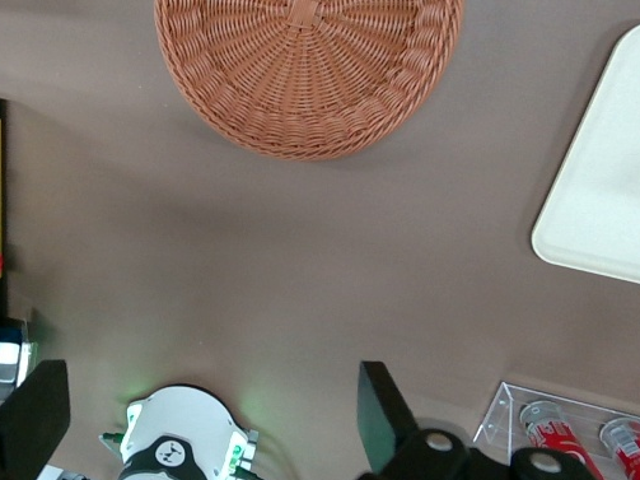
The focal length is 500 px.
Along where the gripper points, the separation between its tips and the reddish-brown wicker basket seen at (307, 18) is 15.1 in.
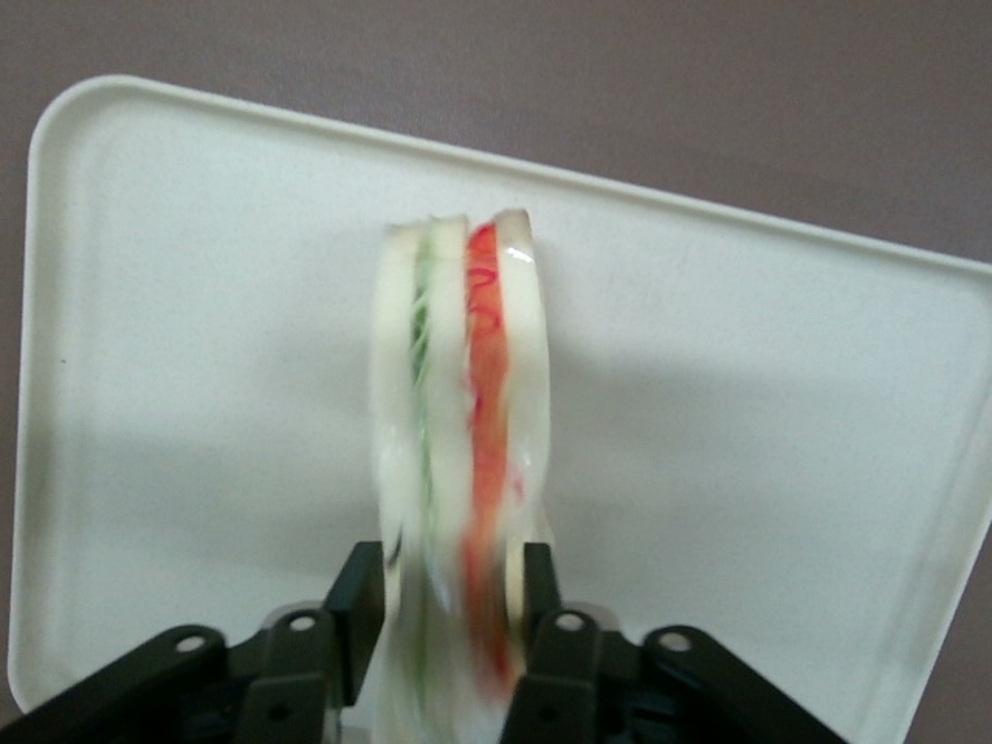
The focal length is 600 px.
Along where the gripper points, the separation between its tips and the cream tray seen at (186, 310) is 2.8 in.
